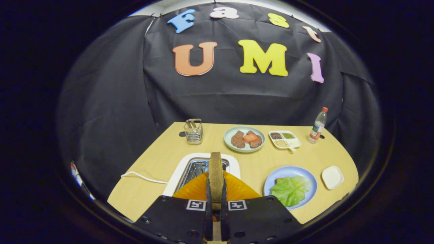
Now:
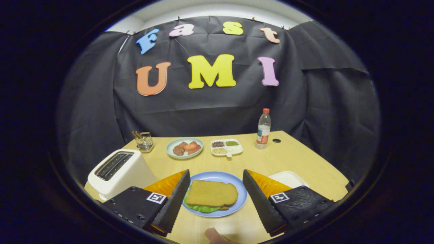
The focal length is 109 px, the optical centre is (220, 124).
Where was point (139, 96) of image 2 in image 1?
[178, 76]
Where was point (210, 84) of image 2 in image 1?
[263, 71]
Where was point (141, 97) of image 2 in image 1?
[181, 78]
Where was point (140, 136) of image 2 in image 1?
[192, 125]
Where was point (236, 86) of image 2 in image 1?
[288, 77]
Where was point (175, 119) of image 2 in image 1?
[223, 104]
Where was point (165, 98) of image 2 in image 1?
[212, 80]
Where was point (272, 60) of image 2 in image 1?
[319, 58]
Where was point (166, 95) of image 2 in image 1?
[212, 76]
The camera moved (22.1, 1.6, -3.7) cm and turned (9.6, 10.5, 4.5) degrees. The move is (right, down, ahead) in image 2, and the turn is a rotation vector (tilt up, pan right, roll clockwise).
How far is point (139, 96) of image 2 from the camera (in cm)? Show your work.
In image 1: (178, 76)
Lens distortion: too large to triangulate
Estimated depth ≈ 68.6 cm
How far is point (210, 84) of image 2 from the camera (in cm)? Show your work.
In image 1: (263, 71)
Lens distortion: too large to triangulate
Estimated depth ≈ 75.3 cm
